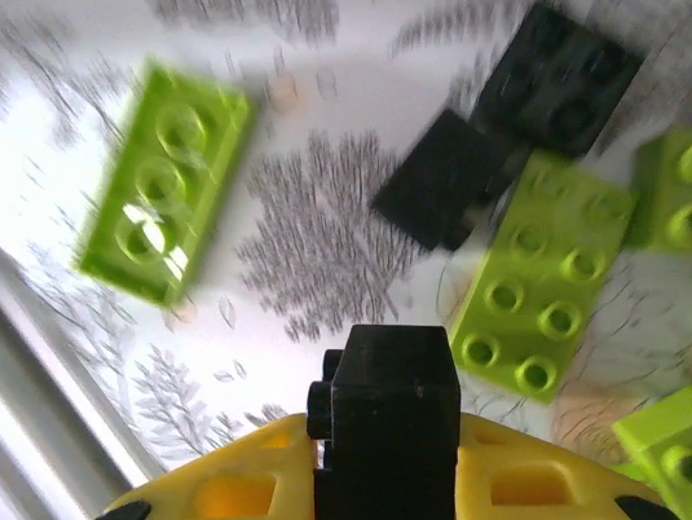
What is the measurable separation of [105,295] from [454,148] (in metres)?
0.12

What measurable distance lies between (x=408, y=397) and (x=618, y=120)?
112 mm

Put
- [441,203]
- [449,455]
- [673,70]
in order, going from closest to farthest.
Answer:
[449,455] → [441,203] → [673,70]

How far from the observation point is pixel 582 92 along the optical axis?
12.1cm

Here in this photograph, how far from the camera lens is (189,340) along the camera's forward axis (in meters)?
0.16

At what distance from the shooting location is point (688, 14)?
0.446 feet

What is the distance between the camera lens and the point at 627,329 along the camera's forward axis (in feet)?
0.46

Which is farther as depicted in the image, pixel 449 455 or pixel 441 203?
pixel 441 203

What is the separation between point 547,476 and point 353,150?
10.5 cm

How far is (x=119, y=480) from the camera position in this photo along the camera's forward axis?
16.3 centimetres

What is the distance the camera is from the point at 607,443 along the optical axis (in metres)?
0.14

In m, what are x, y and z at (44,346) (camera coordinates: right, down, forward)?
(-0.093, 0.026, 0.160)

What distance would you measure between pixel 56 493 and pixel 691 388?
192mm

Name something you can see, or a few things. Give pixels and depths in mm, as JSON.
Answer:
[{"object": "black lego", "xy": [393, 426], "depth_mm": 77}]

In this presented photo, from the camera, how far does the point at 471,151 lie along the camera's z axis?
0.374 ft

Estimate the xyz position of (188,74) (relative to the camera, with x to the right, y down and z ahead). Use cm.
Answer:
(-4.8, -5.7, 15.5)

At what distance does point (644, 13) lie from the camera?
5.42 inches

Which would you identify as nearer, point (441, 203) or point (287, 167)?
point (441, 203)
